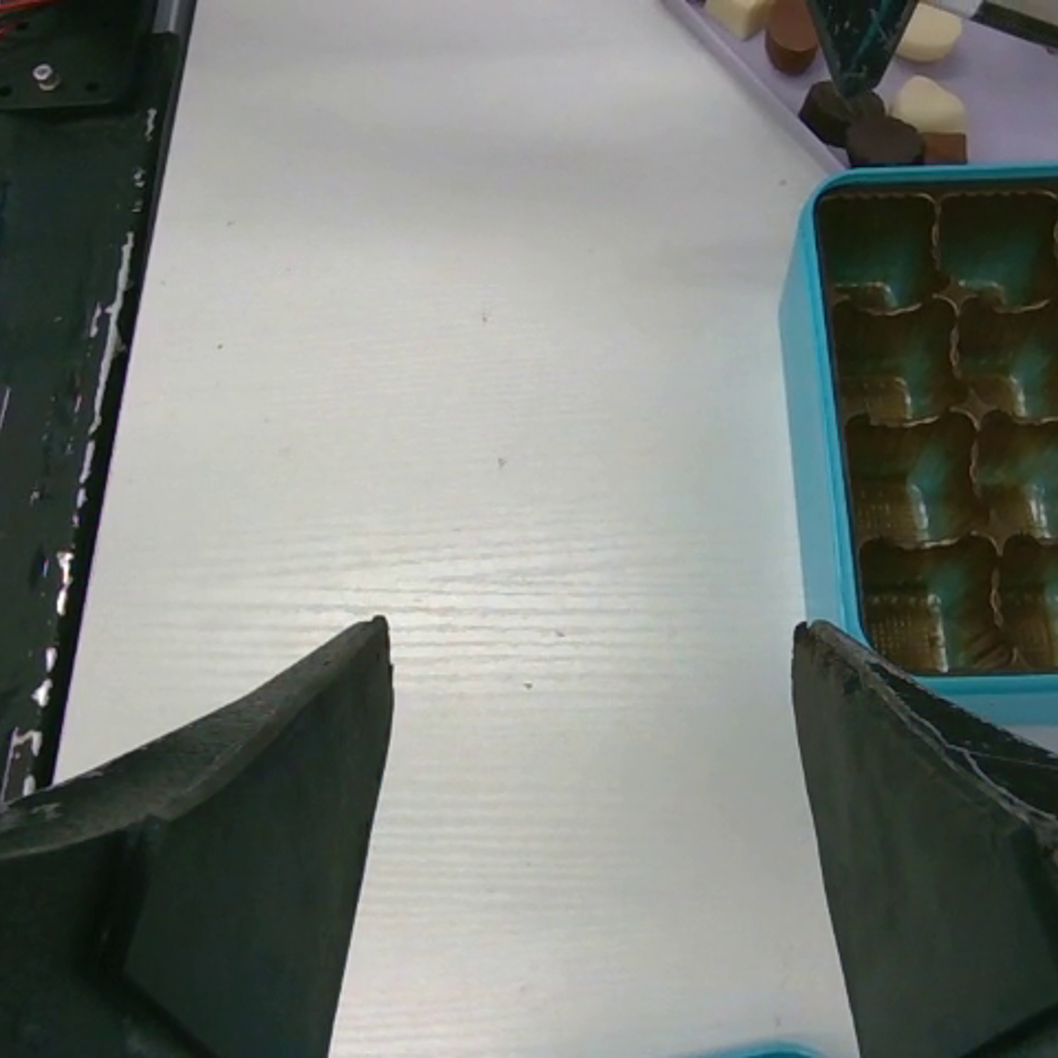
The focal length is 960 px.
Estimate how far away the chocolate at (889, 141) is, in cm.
39.7
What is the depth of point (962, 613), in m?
0.314
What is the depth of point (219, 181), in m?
0.412
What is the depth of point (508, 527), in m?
0.348
